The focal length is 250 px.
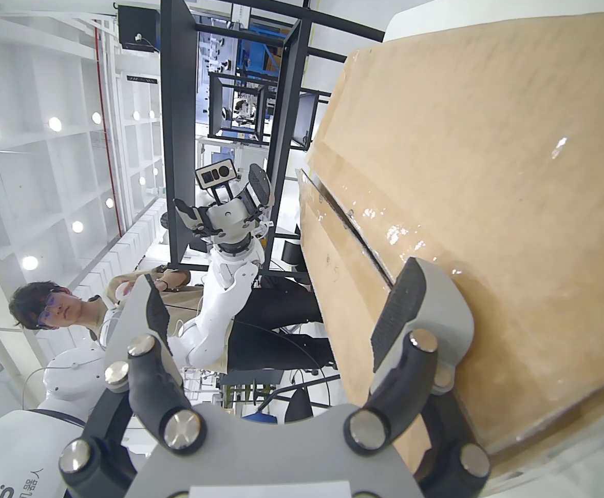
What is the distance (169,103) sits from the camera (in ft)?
1.946

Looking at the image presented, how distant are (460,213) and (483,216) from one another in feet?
0.033

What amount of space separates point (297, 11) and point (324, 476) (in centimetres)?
78.7

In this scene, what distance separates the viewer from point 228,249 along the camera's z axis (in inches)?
17.09

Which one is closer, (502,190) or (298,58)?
(502,190)

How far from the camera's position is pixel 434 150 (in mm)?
121

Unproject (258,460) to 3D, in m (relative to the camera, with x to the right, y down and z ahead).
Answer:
(-0.009, 0.046, 0.053)

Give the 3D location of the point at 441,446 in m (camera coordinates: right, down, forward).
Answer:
(0.039, 0.055, 0.068)

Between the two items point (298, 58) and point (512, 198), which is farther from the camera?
point (298, 58)

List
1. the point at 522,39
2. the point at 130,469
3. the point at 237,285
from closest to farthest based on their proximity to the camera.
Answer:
the point at 130,469 → the point at 522,39 → the point at 237,285

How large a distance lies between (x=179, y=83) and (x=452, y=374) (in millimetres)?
831

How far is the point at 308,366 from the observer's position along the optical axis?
99.0 centimetres

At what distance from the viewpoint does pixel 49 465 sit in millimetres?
291

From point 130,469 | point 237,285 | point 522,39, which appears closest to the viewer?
point 130,469

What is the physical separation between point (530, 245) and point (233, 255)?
0.423 m

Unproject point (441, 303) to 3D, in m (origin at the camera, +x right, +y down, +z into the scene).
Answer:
(0.045, 0.017, 0.081)

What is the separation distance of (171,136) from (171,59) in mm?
181

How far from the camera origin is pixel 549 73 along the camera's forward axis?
74mm

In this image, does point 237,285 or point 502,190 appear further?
point 237,285

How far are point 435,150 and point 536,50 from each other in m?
0.050

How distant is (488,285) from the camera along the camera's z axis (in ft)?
0.276

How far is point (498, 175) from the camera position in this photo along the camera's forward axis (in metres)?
0.088

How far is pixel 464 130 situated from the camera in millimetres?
106
